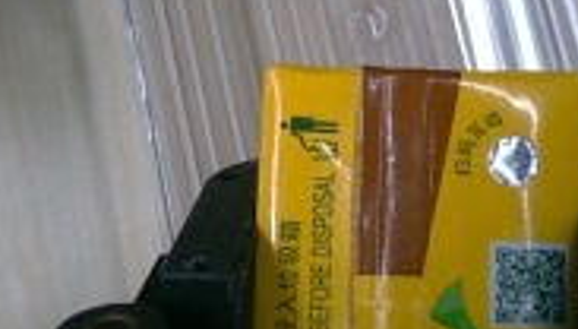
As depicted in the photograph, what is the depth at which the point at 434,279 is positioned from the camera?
81 mm

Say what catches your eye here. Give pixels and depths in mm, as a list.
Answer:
- yellow drink carton (418, 305): 81 mm

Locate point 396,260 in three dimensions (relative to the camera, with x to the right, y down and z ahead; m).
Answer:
(0.013, 0.011, 0.081)

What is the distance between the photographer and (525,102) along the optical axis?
0.08 m

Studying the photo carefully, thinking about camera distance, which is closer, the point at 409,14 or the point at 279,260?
the point at 279,260

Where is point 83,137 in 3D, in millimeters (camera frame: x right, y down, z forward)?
(-75, -10, 260)

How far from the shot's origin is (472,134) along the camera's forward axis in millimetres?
81

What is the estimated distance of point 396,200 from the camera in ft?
0.27

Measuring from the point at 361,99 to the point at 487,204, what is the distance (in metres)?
0.02

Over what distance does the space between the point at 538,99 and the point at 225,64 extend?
191 mm

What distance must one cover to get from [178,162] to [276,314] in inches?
7.10

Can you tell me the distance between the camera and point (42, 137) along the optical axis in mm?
260

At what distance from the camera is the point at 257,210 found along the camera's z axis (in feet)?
0.28

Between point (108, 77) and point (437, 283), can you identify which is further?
point (108, 77)

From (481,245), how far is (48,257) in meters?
0.21

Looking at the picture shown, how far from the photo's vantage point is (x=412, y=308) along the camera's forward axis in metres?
0.08

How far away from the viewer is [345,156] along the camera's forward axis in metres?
0.08
